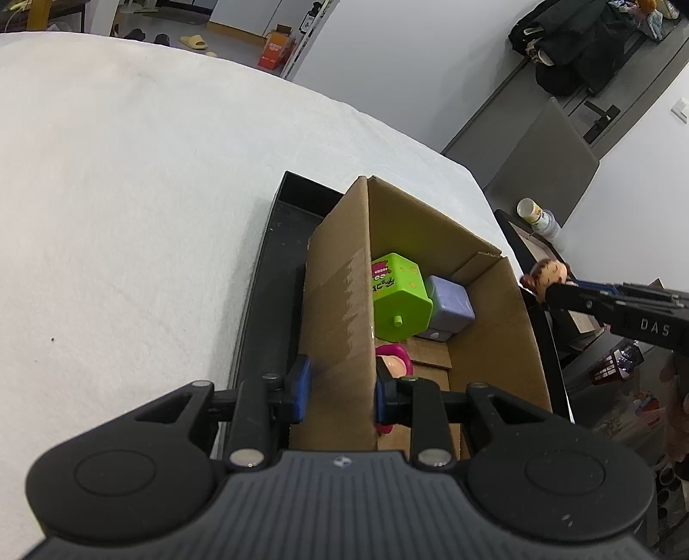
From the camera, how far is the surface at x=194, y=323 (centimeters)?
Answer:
around 20.3 centimeters
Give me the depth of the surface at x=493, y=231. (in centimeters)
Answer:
around 58.7 centimeters
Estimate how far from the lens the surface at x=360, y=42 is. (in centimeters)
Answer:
around 114.1 centimeters
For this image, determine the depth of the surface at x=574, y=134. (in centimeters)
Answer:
around 70.9 centimeters
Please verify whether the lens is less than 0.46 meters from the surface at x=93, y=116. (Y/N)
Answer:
Y
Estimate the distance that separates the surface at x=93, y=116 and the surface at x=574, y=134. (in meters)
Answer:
around 1.129 meters
